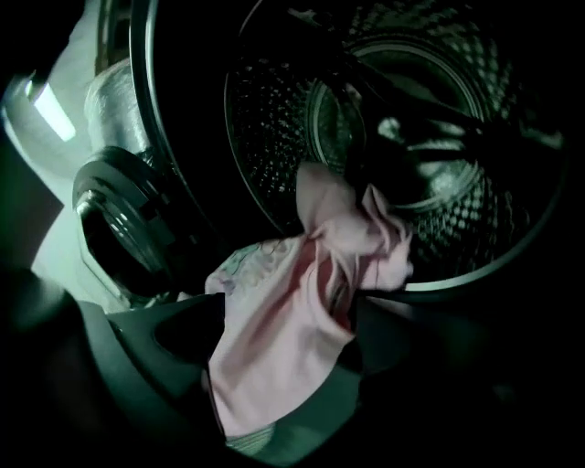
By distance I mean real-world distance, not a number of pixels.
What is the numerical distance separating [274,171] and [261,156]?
5.4cm

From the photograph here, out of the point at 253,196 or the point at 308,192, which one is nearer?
the point at 308,192

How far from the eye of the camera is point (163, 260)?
20.3 centimetres

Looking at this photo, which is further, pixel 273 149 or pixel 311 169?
pixel 273 149

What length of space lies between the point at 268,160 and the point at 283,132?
106 mm

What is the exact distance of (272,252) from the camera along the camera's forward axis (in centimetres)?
17.2

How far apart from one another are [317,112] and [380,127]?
21.3 centimetres

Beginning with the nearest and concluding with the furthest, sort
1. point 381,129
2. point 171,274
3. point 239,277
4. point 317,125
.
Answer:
point 239,277 < point 171,274 < point 381,129 < point 317,125

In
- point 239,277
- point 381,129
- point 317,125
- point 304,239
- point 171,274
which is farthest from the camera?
point 317,125

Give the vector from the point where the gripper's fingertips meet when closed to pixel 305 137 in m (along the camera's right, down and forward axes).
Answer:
(0.059, -0.382, 0.320)

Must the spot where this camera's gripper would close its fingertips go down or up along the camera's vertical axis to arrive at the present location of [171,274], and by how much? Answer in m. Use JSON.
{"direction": "down", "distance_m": 0.035}

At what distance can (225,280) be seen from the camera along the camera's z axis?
174 mm

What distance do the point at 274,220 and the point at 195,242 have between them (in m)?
0.146

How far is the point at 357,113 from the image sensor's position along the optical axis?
29.0 cm

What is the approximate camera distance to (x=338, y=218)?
12.7 cm

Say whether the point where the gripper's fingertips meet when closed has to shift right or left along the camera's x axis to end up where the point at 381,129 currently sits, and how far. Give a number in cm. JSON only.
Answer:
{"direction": "right", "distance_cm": 26.7}

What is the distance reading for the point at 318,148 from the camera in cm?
46.6

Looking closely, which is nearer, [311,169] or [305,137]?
[311,169]

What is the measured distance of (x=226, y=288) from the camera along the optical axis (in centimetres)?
17.2

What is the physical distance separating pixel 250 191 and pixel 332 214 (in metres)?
0.151

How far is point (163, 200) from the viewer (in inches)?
6.63

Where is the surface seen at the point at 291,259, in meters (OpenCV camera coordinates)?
(0.000, 0.026, 0.128)

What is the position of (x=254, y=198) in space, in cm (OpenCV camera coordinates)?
(-6.2, -5.6, 22.8)

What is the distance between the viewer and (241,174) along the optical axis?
20.9cm

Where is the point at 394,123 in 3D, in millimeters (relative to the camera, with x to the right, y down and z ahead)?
(284, -296, 267)

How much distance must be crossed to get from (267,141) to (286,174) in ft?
0.357

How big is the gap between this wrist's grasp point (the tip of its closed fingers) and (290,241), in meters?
0.078
